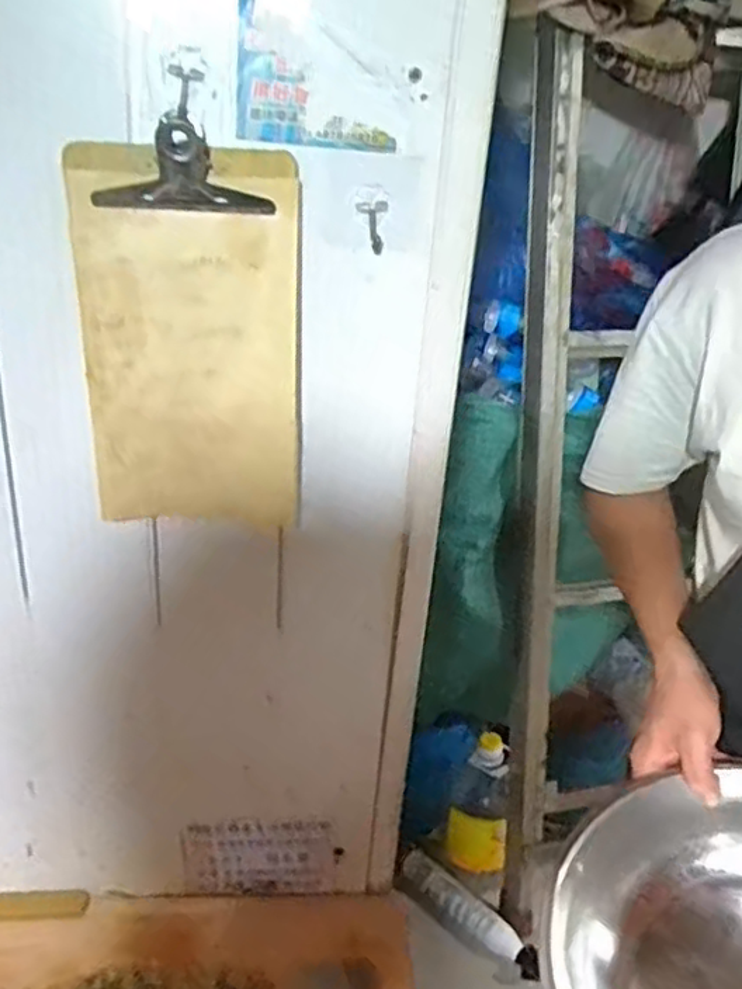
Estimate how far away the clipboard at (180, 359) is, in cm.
54.7
